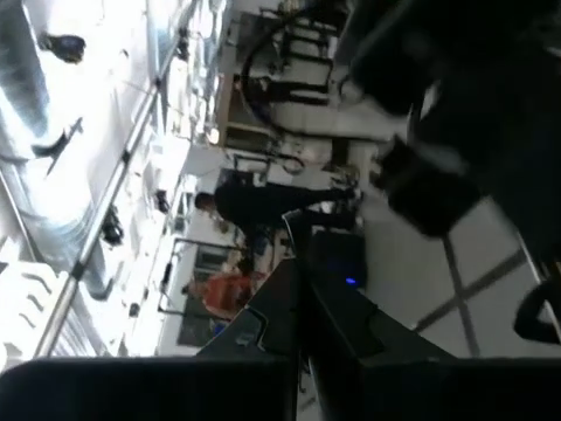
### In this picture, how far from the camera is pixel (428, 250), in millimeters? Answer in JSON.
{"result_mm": 2640}

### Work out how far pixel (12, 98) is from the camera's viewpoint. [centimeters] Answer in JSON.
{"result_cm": 246}

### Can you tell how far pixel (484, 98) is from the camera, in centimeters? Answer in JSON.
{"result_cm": 16}

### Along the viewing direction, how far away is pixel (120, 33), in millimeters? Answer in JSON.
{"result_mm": 4238}

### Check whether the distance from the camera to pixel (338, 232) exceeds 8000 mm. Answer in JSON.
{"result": false}

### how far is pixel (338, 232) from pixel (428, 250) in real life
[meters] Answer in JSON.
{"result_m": 1.10}

